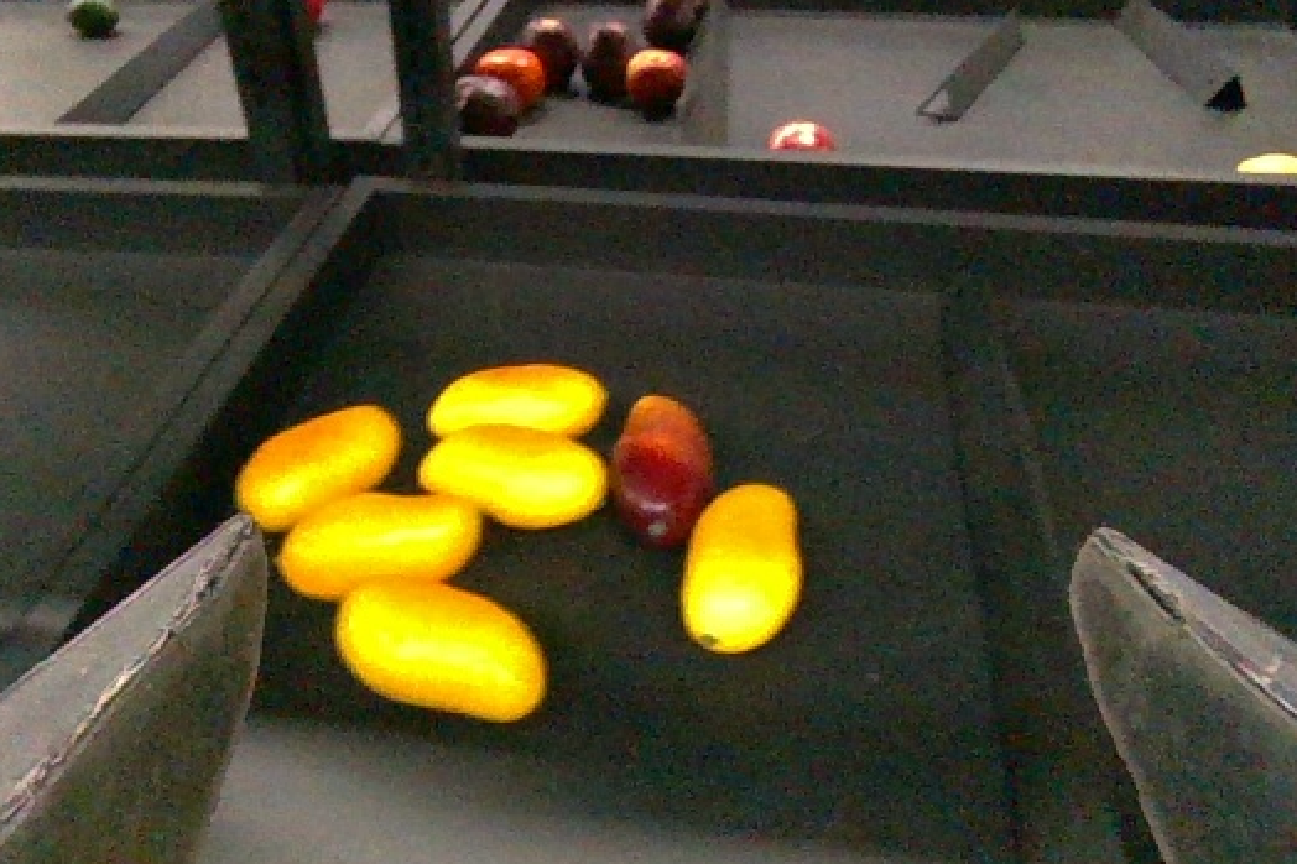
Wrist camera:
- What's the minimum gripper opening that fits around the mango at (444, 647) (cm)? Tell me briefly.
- Just about 6.6 centimetres.
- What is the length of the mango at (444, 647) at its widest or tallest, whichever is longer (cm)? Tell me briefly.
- Around 11.9 centimetres, longest side.
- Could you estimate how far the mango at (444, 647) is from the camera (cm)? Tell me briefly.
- Looks like 51.9 centimetres.
